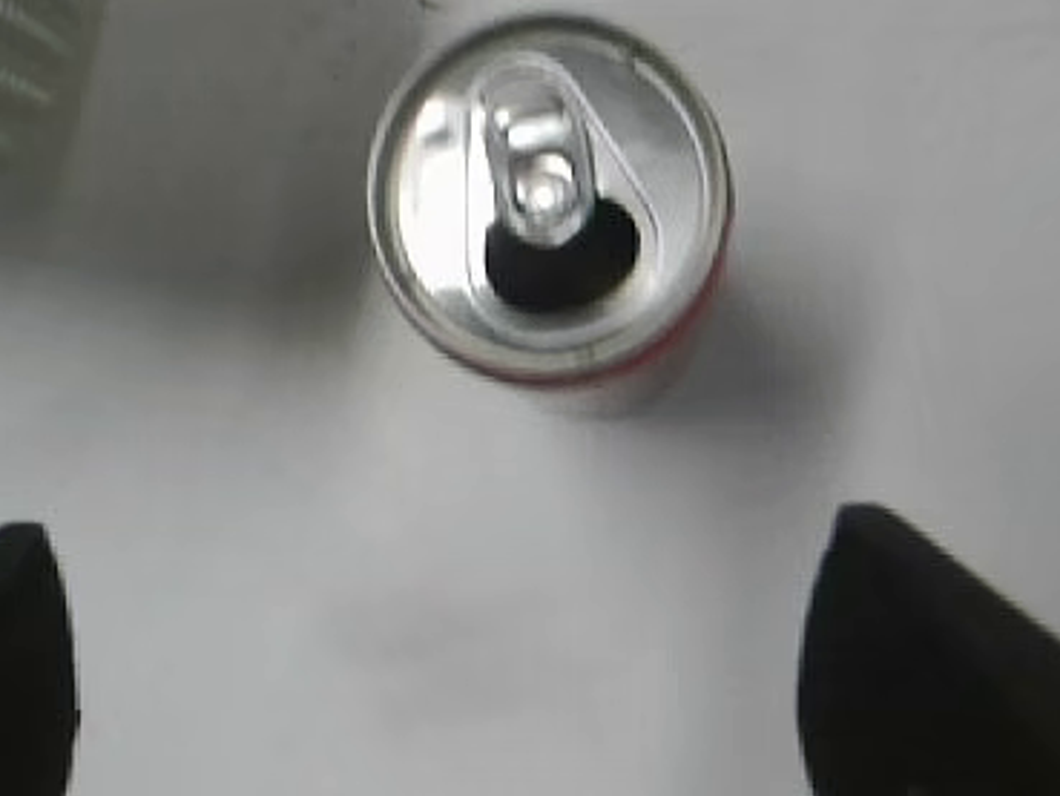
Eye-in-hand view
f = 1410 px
what is distance of the can at pixel (x=547, y=193) to the camera
(1) 0.59 meters
(2) 0.28 meters
(3) 0.41 meters
(4) 0.20 meters
Answer: 4
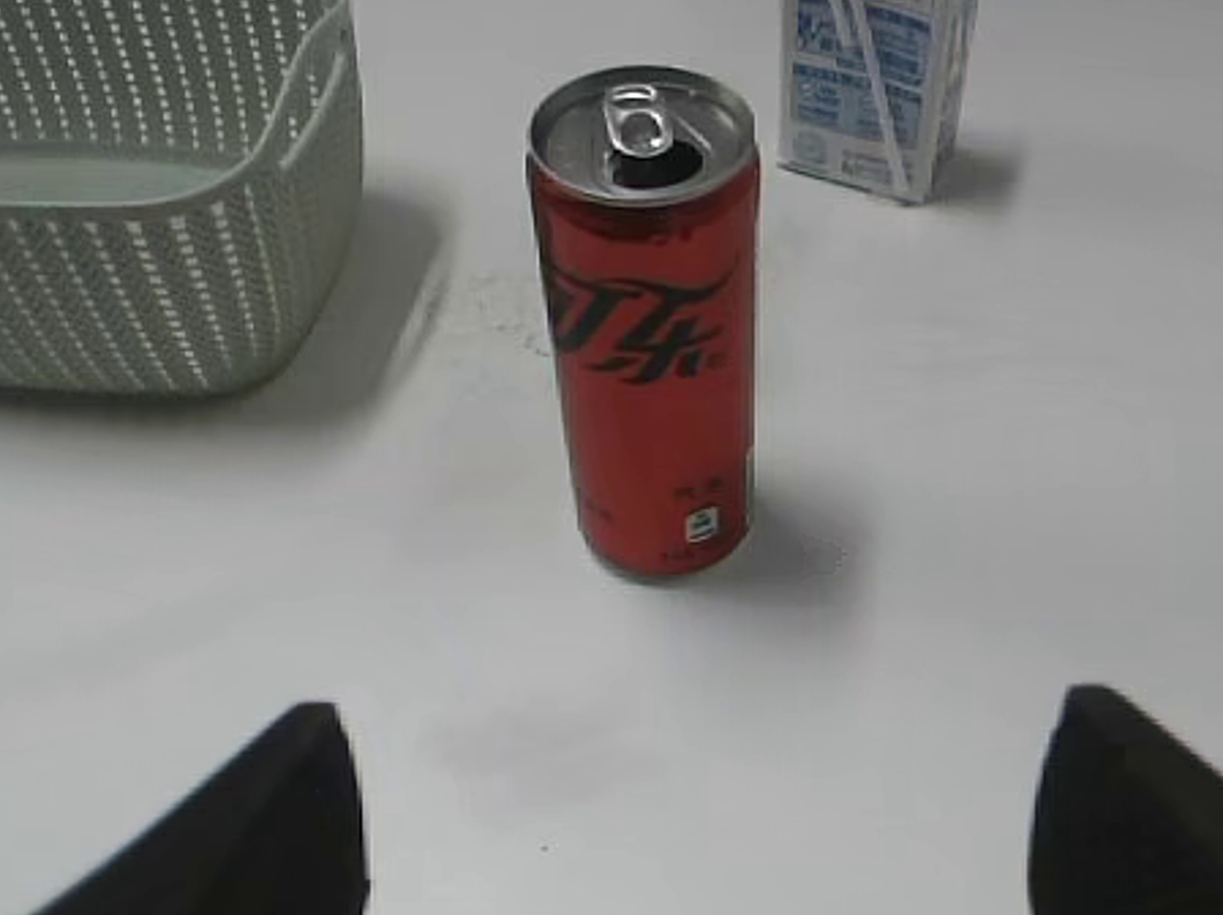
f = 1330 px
what is distance of the can to the camera
(1) 0.19 meters
(2) 0.32 meters
Answer: 2
